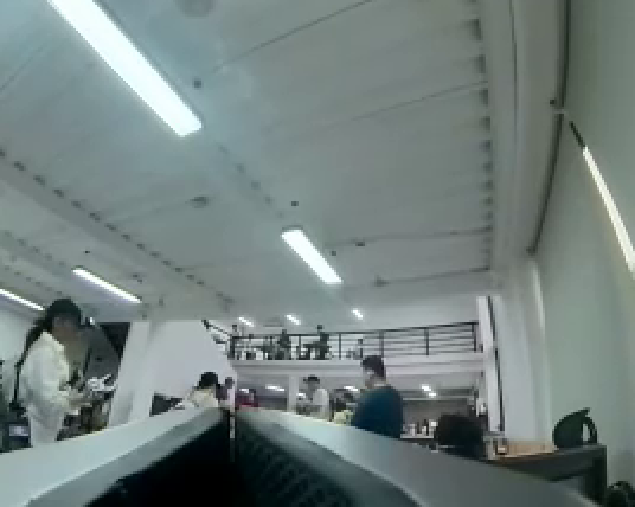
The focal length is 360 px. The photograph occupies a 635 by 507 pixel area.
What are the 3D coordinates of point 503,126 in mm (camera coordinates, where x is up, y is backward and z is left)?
(896, -2506, -1396)

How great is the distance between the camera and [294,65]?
2.21m

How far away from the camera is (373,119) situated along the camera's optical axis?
266.9 cm

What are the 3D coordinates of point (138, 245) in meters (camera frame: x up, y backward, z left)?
(0.093, -4.462, 2.431)

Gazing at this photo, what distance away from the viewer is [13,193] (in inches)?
129.25

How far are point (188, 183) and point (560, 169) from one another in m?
3.16

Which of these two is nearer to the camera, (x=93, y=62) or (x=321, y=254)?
(x=93, y=62)

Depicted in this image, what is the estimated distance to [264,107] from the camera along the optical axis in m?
2.53

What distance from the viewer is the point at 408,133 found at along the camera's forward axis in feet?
9.19

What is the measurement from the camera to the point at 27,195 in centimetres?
311.4

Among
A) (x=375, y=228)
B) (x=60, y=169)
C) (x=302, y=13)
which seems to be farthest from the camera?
(x=375, y=228)

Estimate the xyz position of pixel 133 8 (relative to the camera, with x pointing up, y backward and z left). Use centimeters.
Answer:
(152.1, -169.9, 105.9)

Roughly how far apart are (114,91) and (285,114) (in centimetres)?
133.7

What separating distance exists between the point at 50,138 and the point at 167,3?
1.87m

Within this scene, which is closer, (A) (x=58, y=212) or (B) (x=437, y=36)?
(B) (x=437, y=36)

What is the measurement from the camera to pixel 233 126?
8.811ft

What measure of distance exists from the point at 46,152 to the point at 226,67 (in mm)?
2156

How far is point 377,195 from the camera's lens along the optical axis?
3520 mm

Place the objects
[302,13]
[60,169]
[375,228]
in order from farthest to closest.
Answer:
[375,228], [60,169], [302,13]

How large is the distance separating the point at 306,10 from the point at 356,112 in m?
0.89

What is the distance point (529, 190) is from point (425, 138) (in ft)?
3.16

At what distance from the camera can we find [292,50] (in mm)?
2114

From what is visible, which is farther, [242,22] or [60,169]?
[60,169]
